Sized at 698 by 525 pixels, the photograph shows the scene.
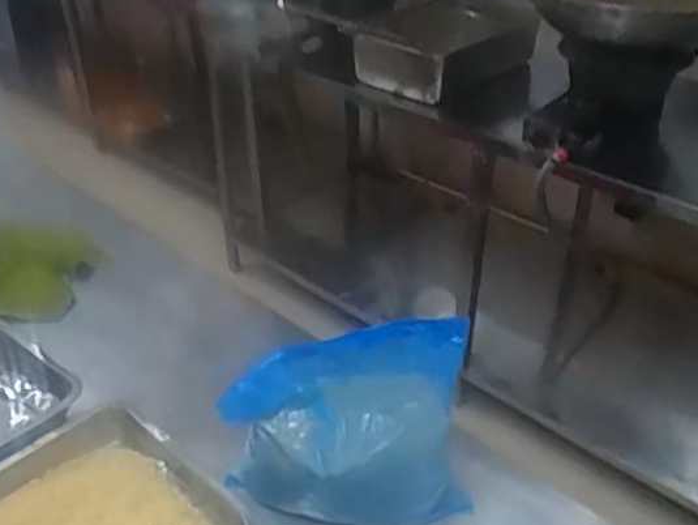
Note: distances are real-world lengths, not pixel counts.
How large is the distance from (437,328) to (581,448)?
1.31 meters

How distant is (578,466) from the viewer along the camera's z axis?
1905 millimetres

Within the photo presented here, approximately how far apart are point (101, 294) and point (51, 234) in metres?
0.18

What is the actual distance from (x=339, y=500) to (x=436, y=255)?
1.39 meters

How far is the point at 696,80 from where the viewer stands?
2086 mm

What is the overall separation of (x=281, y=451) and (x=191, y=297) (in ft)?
1.53

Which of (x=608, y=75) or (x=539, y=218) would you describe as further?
(x=539, y=218)

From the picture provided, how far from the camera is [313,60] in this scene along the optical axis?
2048 millimetres

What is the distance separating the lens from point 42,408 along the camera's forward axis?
94.4cm

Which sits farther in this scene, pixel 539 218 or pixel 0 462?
pixel 539 218

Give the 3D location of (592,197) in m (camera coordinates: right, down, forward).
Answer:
(0.826, -0.219, 2.478)

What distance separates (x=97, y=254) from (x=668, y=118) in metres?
1.74

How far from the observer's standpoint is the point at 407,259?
87.51 inches

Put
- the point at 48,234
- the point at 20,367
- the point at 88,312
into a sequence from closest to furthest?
the point at 20,367, the point at 88,312, the point at 48,234

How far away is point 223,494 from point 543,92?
1.52 meters

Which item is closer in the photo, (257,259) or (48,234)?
(48,234)

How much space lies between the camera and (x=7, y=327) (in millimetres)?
1055

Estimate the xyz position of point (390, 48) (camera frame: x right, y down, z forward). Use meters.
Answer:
(0.104, -0.533, 1.822)

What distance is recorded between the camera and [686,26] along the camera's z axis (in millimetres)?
1557

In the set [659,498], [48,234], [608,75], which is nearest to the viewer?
[48,234]

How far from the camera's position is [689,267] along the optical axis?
2216mm

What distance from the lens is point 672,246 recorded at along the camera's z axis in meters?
2.25

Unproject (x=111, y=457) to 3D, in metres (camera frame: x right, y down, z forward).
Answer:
(-0.271, 0.223, 0.856)
